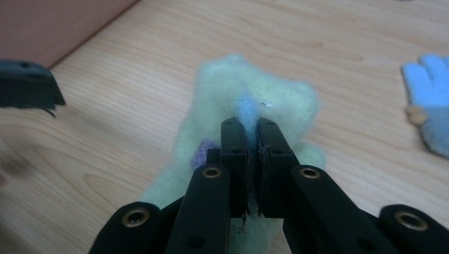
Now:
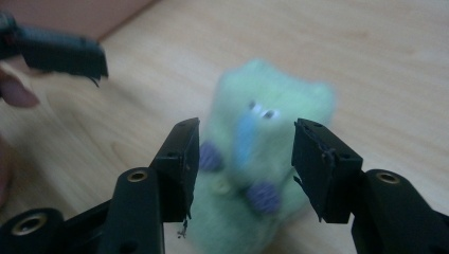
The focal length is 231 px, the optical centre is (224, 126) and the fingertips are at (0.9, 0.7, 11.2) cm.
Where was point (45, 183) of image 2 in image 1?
[7, 232]
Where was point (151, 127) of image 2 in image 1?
[126, 154]
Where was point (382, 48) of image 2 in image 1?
[336, 56]
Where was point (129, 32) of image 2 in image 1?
[88, 54]
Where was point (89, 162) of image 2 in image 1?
[59, 200]
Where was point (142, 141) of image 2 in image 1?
[118, 170]
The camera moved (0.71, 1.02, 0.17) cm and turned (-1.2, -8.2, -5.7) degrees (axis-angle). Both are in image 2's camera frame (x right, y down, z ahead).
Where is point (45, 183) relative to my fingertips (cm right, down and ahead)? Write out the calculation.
Match in image 1: (7, 232)
Lens distortion: small
With the camera's turn undone = (7, 232) rotated by (1.2, 8.2, 5.7) degrees = (56, 197)
Disparity in y = 197 - 183 = 14 px
Pixels from centre = 197 - 126 = 71 px
Depth = (focal length · move down - pixels from centre · move ahead) / disparity = (231 · 1.02 - 71 · 0.17) / 14 = (235.62 - 12.07) / 14 = 223.55 / 14 = 16.0 cm
Right of the camera = (x - centre x) · depth / focal length = (45 - 224) · 16.0 / 231 = -12.4 cm
Down from the camera = (y - centre y) · depth / focal length = (183 - 126) · 16.0 / 231 = 3.9 cm
From the fingertips = (right, down, depth) - fingertips = (-12.4, 3.9, 16.0) - (0.9, 0.7, 11.2) = (-13.3, 3.2, 4.8) cm
Between the fingers? no
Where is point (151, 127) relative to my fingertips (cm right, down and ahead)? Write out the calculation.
Match in image 1: (126, 154)
Lens distortion: small
With the camera's turn undone = (126, 154) rotated by (1.2, 8.2, 5.7) degrees = (161, 140)
Disparity in y = 140 - 127 = 13 px
Pixels from centre = 140 - 126 = 14 px
Depth = (focal length · move down - pixels from centre · move ahead) / disparity = (231 · 1.02 - 14 · 0.17) / 13 = (235.62 - 2.38) / 13 = 233.24 / 13 = 17.9 cm
Right of the camera = (x - centre x) · depth / focal length = (151 - 224) · 17.9 / 231 = -5.7 cm
Down from the camera = (y - centre y) · depth / focal length = (127 - 126) · 17.9 / 231 = 0.1 cm
From the fingertips = (right, down, depth) - fingertips = (-5.7, 0.1, 17.9) - (0.9, 0.7, 11.2) = (-6.6, -0.6, 6.7) cm
Between the fingers? no
